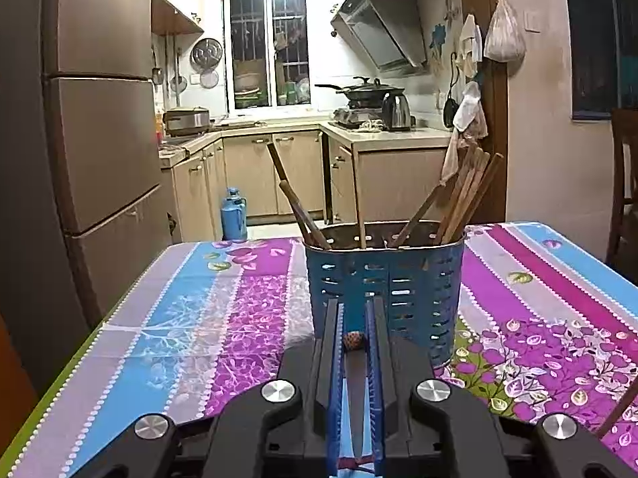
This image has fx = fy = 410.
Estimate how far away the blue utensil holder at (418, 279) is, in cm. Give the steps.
Actual size: about 14.5 cm
Edges: (309, 279), (458, 297)
Size in the image = sqrt((458 - 309)^2 + (297 - 279)^2) = 150 px
Depth = focal length * actual size / size in the image = 410 * 14.5 / 150 = 39.6 cm
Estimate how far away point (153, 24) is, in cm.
256.9
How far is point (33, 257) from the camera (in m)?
0.759
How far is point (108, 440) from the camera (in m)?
0.286
